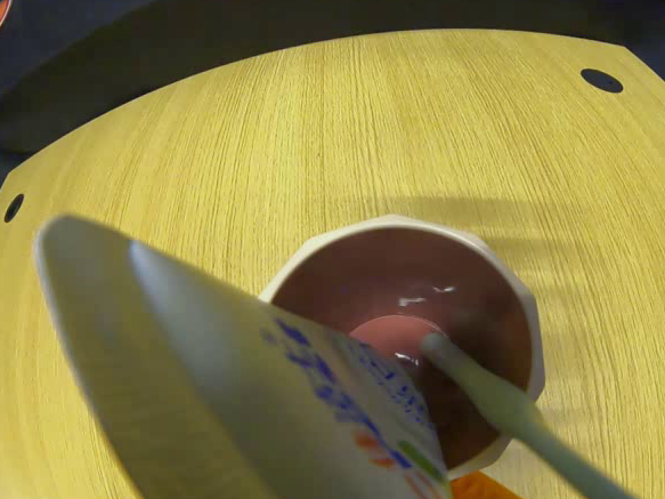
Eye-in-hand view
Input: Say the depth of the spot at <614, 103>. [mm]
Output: Approx. 298 millimeters
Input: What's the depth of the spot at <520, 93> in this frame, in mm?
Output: Approx. 318 millimeters
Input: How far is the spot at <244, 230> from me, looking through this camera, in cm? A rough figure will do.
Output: Approx. 30 centimeters
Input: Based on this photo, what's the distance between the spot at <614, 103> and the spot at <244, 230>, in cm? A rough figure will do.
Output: Approx. 42 centimeters
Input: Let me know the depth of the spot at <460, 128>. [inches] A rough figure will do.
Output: Approx. 12 inches
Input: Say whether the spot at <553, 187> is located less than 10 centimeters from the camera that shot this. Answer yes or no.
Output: No
